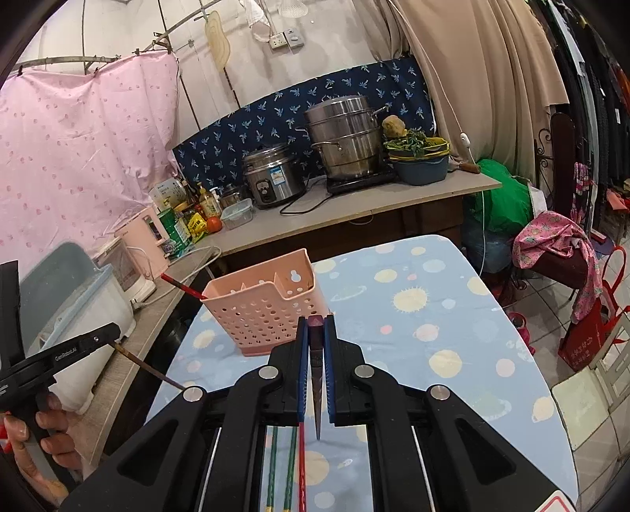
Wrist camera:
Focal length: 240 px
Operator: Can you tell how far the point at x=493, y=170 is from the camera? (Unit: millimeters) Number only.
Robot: 807
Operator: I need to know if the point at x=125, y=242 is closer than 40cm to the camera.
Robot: Nope.
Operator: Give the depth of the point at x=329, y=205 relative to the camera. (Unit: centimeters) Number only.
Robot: 86.1
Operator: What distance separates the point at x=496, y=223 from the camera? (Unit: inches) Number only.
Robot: 30.4
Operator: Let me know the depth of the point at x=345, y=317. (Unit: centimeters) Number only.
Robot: 42.9
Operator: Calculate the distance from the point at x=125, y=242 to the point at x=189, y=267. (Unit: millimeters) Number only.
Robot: 272
